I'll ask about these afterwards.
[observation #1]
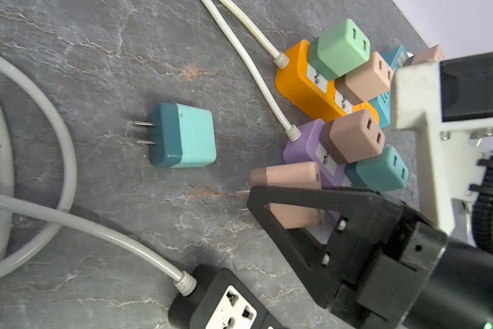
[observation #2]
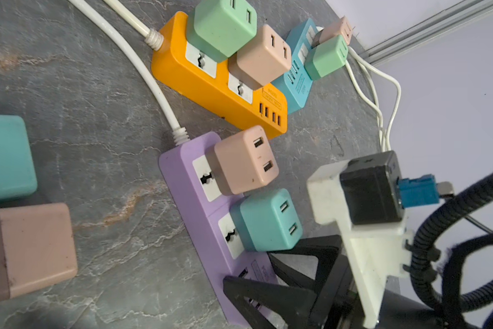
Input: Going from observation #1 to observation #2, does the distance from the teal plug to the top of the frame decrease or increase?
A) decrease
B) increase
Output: B
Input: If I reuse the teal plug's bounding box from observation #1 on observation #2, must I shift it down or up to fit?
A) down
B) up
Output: A
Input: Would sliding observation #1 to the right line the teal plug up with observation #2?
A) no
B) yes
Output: B
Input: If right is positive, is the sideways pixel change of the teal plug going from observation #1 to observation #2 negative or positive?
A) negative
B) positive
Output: B
